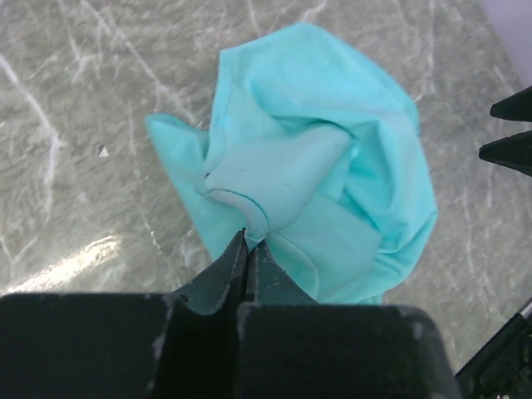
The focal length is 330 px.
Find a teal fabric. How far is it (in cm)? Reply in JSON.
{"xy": [309, 158], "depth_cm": 28.2}
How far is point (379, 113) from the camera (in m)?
0.328
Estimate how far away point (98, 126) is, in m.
0.312
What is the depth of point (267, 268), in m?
0.100
